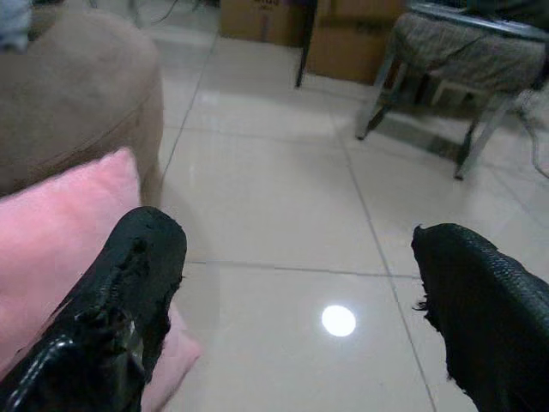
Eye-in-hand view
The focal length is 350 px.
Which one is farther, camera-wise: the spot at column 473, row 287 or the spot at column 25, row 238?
the spot at column 25, row 238

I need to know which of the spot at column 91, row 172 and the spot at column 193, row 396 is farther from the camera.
the spot at column 193, row 396

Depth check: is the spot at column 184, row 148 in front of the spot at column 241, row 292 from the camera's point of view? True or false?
false

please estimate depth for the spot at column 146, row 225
8.5 cm

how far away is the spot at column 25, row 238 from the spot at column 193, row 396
36.0 cm

